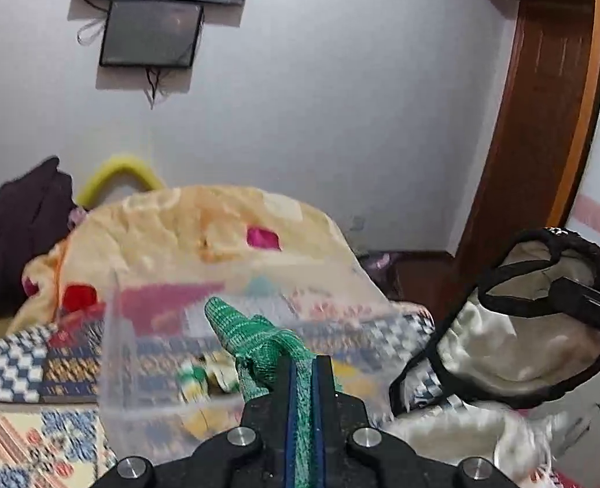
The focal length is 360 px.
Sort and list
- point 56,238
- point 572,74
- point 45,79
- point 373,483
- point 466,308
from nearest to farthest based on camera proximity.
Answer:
point 373,483 → point 466,308 → point 56,238 → point 45,79 → point 572,74

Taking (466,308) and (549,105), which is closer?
(466,308)

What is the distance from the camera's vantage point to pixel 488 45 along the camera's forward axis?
6.104 ft

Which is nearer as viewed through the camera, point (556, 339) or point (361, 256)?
point (556, 339)

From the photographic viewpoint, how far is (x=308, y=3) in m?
1.40

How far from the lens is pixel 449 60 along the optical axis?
71.26 inches

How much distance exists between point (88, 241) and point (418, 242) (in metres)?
2.09

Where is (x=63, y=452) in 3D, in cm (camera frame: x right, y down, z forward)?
(-18.5, 15.5, 19.3)

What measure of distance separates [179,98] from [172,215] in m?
0.84

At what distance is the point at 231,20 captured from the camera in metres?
1.32

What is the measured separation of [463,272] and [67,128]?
251.0cm

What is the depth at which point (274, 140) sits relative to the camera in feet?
5.43

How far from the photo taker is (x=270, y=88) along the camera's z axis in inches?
60.48

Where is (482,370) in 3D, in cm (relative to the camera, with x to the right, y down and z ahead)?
(10.6, 7.1, 17.8)

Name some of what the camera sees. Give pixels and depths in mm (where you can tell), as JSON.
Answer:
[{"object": "green knitted glove", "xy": [260, 338], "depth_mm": 139}, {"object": "patterned quilt", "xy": [17, 448]}, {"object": "clear plastic box", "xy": [167, 361]}]

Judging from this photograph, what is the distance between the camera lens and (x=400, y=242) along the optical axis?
2279 mm

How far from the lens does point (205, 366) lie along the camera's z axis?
0.29 metres

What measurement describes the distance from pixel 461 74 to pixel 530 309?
2.23m
